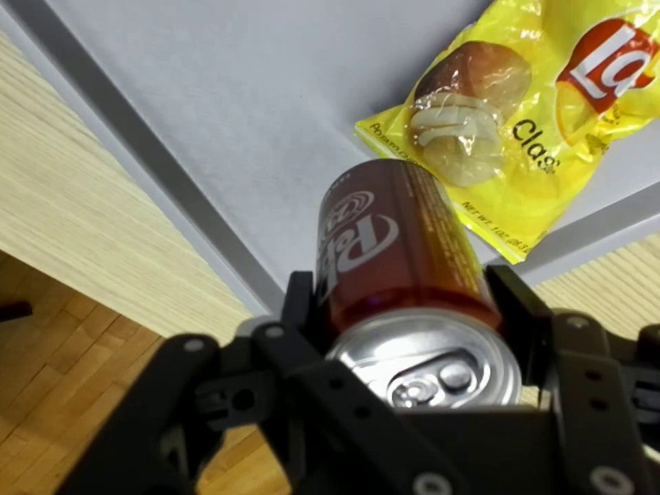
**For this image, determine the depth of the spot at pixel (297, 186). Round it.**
29 cm.

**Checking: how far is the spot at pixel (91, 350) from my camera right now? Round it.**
131 cm.

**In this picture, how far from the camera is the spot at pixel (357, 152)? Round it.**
28 cm.

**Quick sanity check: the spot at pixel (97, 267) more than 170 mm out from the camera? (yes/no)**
Yes.

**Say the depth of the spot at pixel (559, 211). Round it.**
26 cm.

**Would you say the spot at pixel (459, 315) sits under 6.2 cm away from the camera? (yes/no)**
No.

